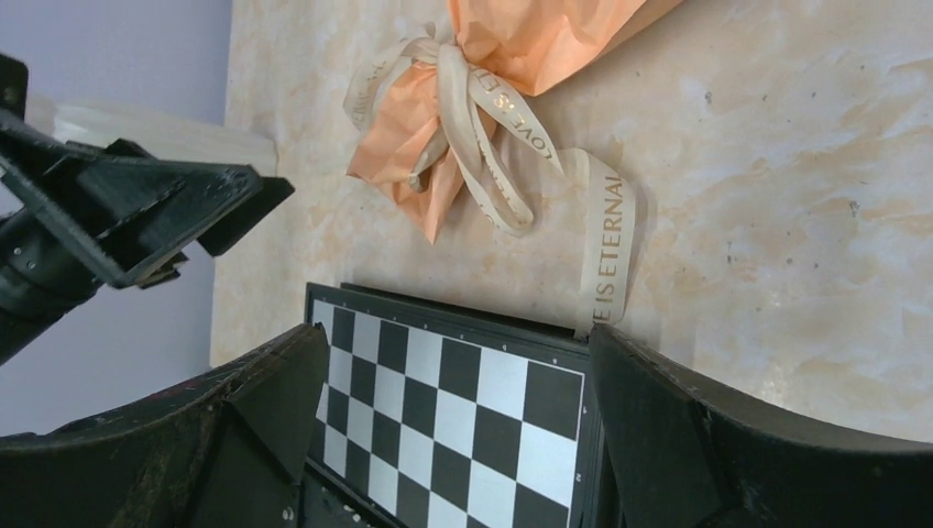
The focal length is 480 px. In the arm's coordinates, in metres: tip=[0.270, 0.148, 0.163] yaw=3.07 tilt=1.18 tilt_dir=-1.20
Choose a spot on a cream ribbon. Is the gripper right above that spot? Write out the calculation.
Cream ribbon: pixel (474, 88)
Where the gripper would land: (657, 330)
Error right in the image ≈ -0.081 m
Error up in the image ≈ 0.145 m
Image right, in the arm's axes = (cos(yaw), sin(yaw)) = (cos(3.07), sin(3.07)) = (-0.997, 0.072)
Image up, in the arm's axes = (-sin(yaw), cos(yaw)) = (-0.072, -0.997)
Move = error right × image right + error up × image up = -0.081 × (-0.997, 0.072) + 0.145 × (-0.072, -0.997) = (0.070, -0.150) m
New position = tip + move = (0.270, 0.148) + (0.070, -0.150) = (0.340, -0.002) m
Distance to move = √(0.070² + (-0.150)²) = 0.166 m
Lined up (within 0.02 m)? 0.166 ≥ 0.02, so no
